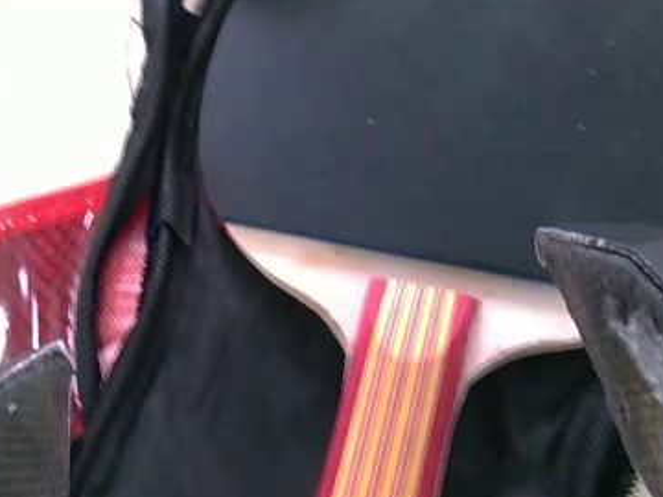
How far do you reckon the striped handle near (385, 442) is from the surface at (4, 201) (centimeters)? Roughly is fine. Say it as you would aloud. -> Thirteen centimetres.
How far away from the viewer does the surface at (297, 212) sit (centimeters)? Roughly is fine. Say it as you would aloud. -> Nineteen centimetres.
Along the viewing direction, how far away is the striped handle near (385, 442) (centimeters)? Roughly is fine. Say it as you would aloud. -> Sixteen centimetres.
